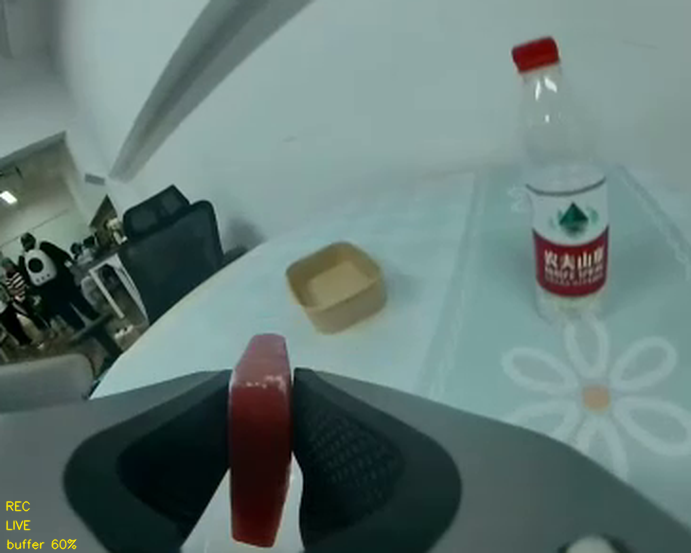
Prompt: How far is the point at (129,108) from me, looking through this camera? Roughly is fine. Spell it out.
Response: one thousand ninety-seven millimetres

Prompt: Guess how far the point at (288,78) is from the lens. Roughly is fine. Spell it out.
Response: seven hundred seventy-eight millimetres

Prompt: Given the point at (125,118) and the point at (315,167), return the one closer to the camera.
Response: the point at (315,167)

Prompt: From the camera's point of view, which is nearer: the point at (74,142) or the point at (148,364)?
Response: the point at (148,364)

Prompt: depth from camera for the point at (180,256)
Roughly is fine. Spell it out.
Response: one thousand one hundred forty-four millimetres

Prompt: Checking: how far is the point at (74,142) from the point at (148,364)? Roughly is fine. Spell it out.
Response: two thousand eight hundred ninety-four millimetres

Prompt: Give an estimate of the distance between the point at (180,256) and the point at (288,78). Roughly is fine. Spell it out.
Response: eight hundred eighty-three millimetres

